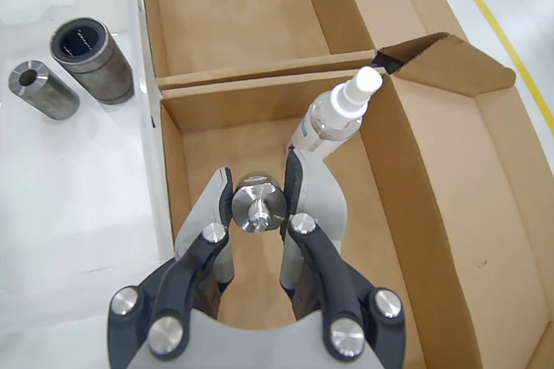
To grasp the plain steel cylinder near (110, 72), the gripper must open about 0.050 metres.
